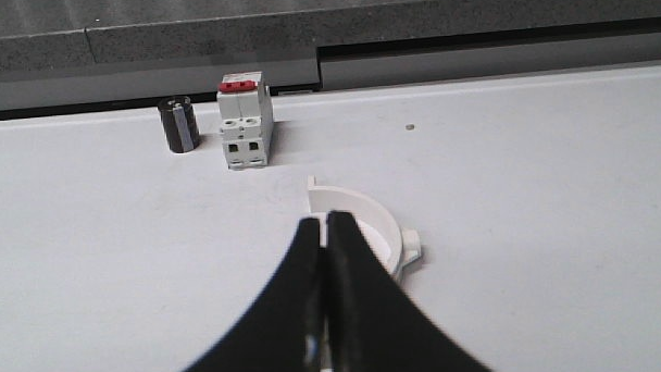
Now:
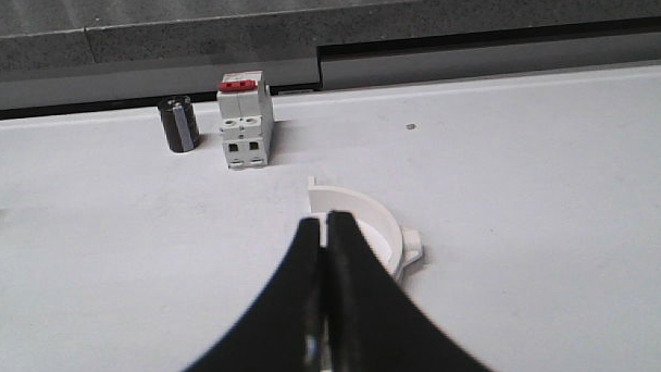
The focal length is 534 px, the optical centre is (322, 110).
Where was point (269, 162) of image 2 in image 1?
[268, 162]
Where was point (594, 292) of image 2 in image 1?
[592, 291]
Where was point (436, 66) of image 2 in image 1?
[435, 67]
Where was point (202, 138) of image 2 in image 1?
[202, 139]
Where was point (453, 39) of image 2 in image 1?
[453, 40]
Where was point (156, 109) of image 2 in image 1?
[156, 109]
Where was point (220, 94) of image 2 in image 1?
[220, 94]
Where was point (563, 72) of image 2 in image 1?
[562, 72]
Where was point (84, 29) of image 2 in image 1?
[84, 30]
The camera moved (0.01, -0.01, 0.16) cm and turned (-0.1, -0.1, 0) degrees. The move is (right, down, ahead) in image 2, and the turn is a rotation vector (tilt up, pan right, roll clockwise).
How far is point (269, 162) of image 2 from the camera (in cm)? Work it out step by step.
In image 1: (268, 162)
Lens distortion: small
Without the rotation = (268, 162) rotated by (0.1, 0.1, 0) degrees = (269, 161)
Disparity in y = 161 − 162 = -1 px, too small to triangulate
Depth by eye ≈ 46.9 cm
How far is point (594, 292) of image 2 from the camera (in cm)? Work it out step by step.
In image 1: (592, 291)
Lens distortion: small
Without the rotation = (592, 291) rotated by (0.1, 0.1, 0) degrees = (593, 290)
Disparity in y = 290 − 292 = -2 px, too small to triangulate
Depth by eye ≈ 31.3 cm
